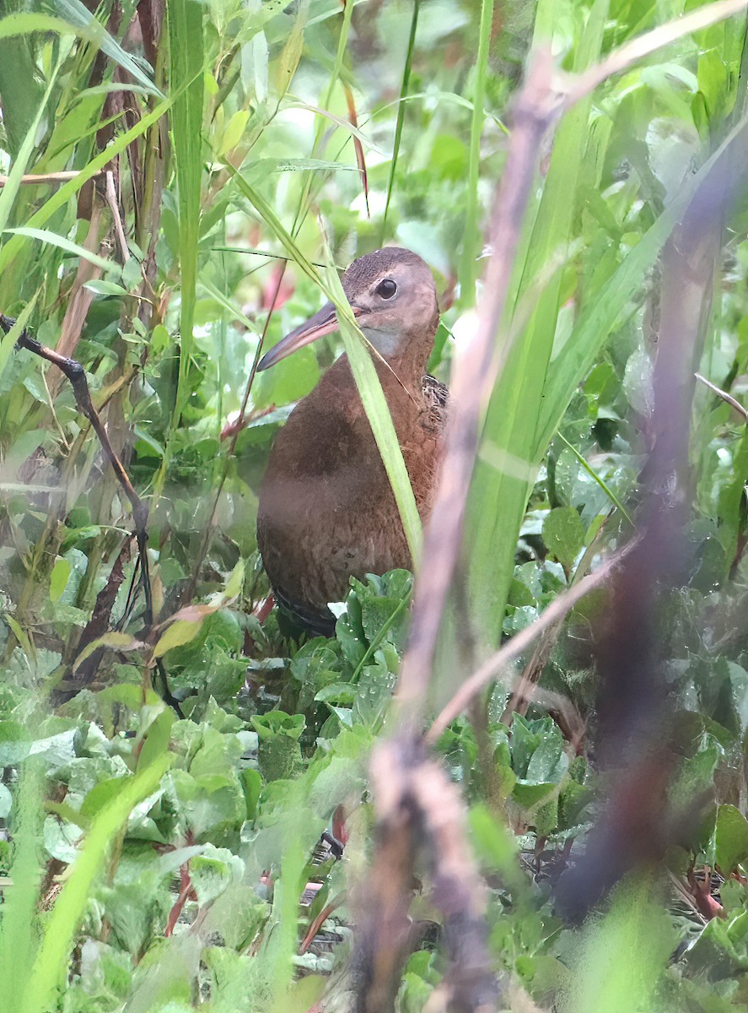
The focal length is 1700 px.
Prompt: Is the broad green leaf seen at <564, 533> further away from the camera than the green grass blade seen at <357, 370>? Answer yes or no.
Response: yes

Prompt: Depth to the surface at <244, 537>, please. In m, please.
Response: 0.739 metres

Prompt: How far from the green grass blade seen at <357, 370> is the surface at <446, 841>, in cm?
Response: 15.4 centimetres

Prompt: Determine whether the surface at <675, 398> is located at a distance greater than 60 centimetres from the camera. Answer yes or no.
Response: no

